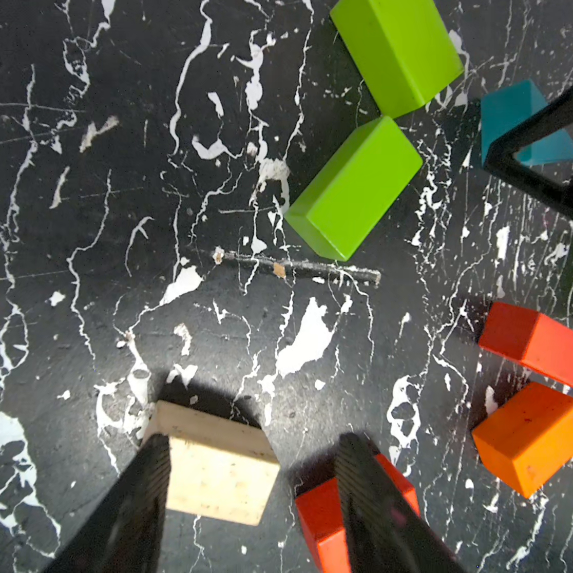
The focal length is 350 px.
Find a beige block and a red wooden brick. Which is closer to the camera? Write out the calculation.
Beige block: at (223, 460), depth ≈ 15.0 cm
Red wooden brick: at (524, 336), depth ≈ 19.6 cm
Compare the depths: 15.0 < 19.6
Closer: beige block
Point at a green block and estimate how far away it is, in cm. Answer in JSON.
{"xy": [384, 15], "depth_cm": 15.2}
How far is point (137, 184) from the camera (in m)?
0.157
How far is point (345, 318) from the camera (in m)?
0.193
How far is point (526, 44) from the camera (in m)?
0.208
